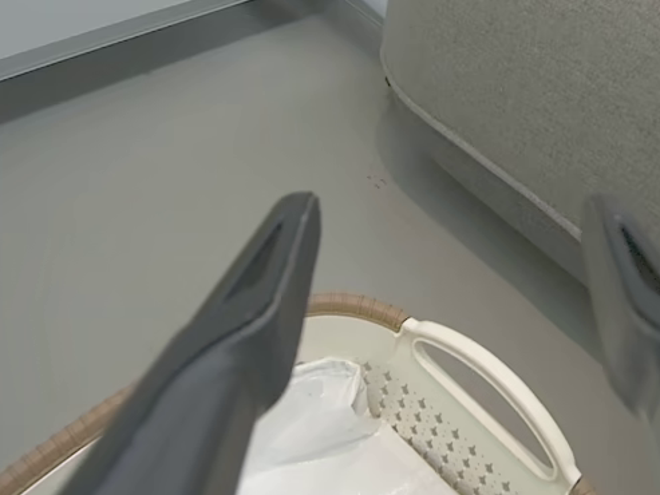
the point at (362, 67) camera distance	76.9 cm
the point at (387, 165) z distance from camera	66.9 cm
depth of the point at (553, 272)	58.5 cm
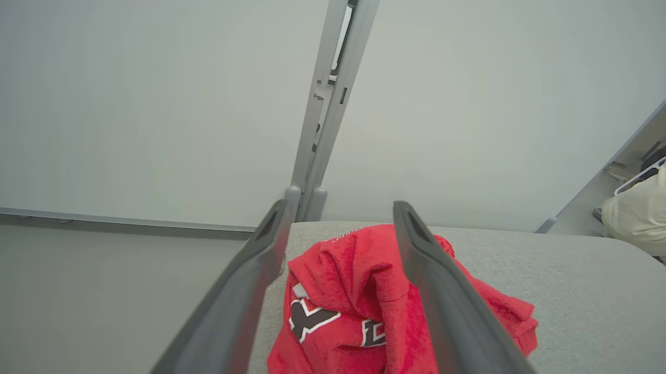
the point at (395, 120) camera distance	59.9 cm
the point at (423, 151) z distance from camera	65.7 cm
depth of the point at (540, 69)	54.7 cm
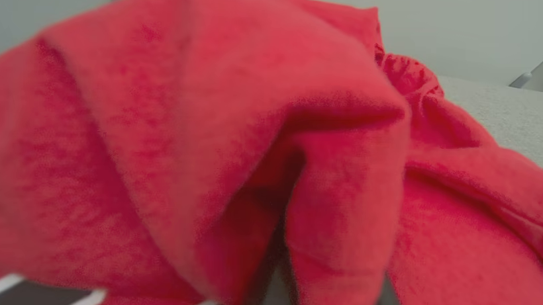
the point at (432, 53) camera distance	65.8 cm
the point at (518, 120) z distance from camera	31.8 cm
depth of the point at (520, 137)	30.1 cm
